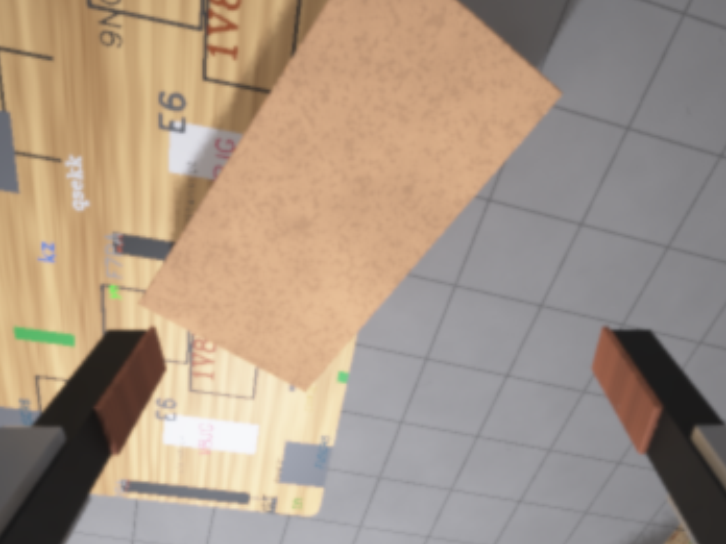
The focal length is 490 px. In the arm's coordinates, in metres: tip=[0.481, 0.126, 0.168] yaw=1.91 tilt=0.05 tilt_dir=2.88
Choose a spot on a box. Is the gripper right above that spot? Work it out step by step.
Box: at (349, 169)
Going straight down, the gripper lands at: (372, 187)
Gap right in the image: about -0.010 m
Gap up in the image: about 0.008 m
Image right, in the arm's axes = (cos(yaw), sin(yaw)) = (cos(1.91), sin(1.91)) = (-0.333, 0.943)
Image up, in the arm's axes = (-sin(yaw), cos(yaw)) = (-0.943, -0.333)
Move = gap right * image right + gap up * image up = -0.010 * (-0.333, 0.943) + 0.008 * (-0.943, -0.333) = (-0.004, -0.012) m
Target = tip + move = (0.481, 0.126) + (-0.004, -0.012) = (0.477, 0.114) m
Length of the move = sqrt((-0.004)^2 + (-0.012)^2) = 0.013 m
Lined up (within 0.02 m)? 0.013 < 0.02, so yes
